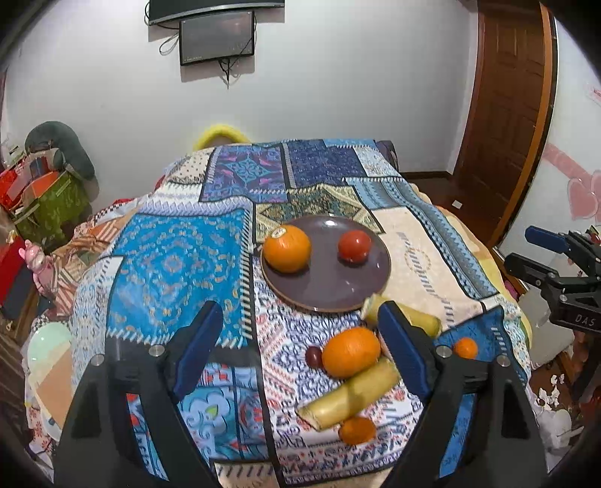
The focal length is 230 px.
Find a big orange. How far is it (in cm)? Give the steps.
Location: (286, 248)
Edge pixels: (271, 233), (305, 266)
Apparent size = sqrt((305 - 271)**2 + (266 - 233)**2) = 47 px
True size ~ 6.6 cm
Distance from the camera = focal length * true size / apparent size = 230 * 6.6 / 47 = 32.3 cm
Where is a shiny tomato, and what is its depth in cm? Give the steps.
Location: (353, 244)
Edge pixels: (354, 230), (354, 263)
Apparent size = 263 - 230 = 33 px
True size ~ 4.9 cm
Distance from the camera = focal length * true size / apparent size = 230 * 4.9 / 33 = 34.2 cm
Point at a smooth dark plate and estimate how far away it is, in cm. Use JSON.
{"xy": [330, 285], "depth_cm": 32.0}
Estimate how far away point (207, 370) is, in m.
0.21
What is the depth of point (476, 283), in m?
0.33
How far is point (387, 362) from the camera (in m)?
0.21
